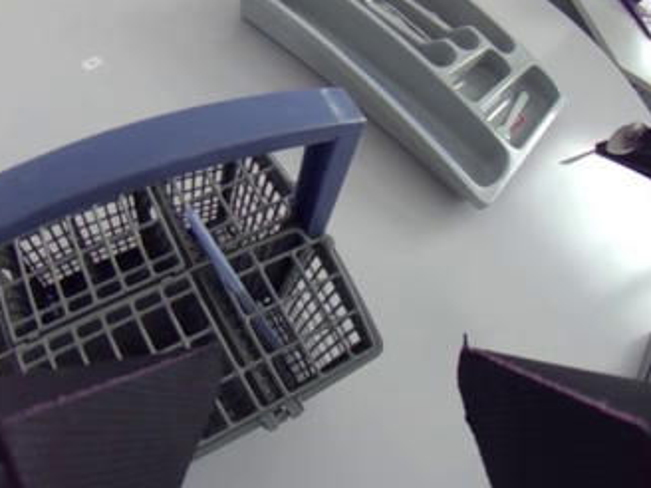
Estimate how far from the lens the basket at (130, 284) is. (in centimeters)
Maybe 19cm.
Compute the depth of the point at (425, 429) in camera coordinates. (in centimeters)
Its depth is about 31cm.
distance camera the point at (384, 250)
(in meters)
Looks like 0.37m.
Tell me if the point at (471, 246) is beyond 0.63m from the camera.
No.
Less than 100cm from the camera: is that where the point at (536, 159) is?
Yes.
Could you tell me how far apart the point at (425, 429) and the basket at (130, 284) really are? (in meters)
Looks like 0.24m.
